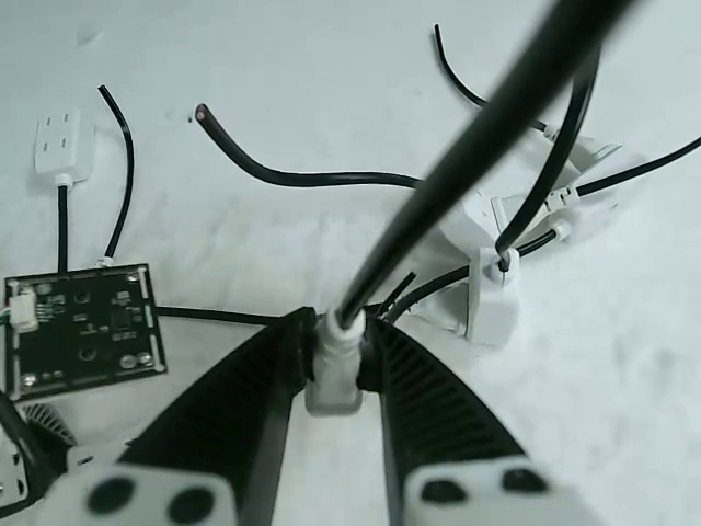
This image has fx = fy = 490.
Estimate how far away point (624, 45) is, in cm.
33.2
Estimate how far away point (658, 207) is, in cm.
26.7
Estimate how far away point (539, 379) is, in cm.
23.1
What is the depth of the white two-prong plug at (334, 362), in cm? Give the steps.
Actual size ≈ 1.2 cm
Opposite edges: (312, 361), (359, 364)
Size in pixels = √((359 − 312)² + (364 − 361)²) = 47 px
Depth = focal length × actual size ÷ size in pixels = 490 × 1.2 ÷ 47 = 12.5 cm
